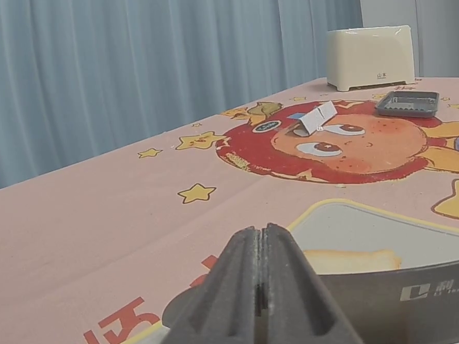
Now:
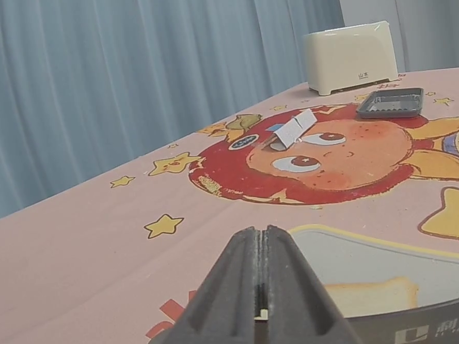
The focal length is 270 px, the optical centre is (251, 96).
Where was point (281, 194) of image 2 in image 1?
[307, 173]
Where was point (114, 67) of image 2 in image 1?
[137, 46]
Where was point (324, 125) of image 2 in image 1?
[344, 117]
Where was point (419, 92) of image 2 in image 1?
[434, 96]
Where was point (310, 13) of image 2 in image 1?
[330, 9]
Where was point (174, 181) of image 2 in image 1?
[202, 155]
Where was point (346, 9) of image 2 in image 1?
[365, 8]
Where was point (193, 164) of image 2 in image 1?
[219, 142]
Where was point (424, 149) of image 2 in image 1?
[437, 146]
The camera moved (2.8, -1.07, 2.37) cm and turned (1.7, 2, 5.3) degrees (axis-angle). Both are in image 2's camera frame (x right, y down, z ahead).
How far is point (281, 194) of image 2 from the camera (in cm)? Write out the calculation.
Same point in image 1: (307, 173)
Lens distortion: small
Corrected for the turn = (307, 173) rotated by (-1.7, -2, -5.3) degrees = (305, 176)
Disparity in x = 305 − 281 = 24 px
Pixels from centre = 305 − 251 = 54 px
Depth = (focal length × move right − pixels from centre × move ahead) / disparity = (270 × 2.8 − 54 × 2.37) / 24 = (756 − 127.98) / 24 = 628.02 / 24 = 26.2 cm
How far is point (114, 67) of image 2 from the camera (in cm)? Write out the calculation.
Same point in image 1: (137, 46)
Lens distortion: too large to triangulate
Depth by eye ≈ 92.0 cm
